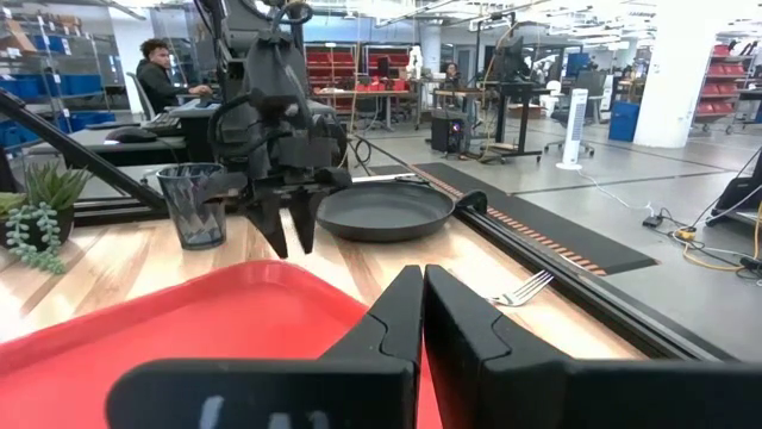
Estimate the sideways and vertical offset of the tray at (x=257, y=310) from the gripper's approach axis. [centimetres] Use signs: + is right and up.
(-15.0, -18.5)
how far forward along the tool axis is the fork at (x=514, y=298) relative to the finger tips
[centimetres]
28.4
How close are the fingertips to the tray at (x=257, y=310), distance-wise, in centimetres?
35.2
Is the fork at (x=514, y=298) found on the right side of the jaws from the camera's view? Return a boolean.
True
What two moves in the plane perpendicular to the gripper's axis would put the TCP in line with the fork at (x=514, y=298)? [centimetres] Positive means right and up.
(13.6, -18.4)
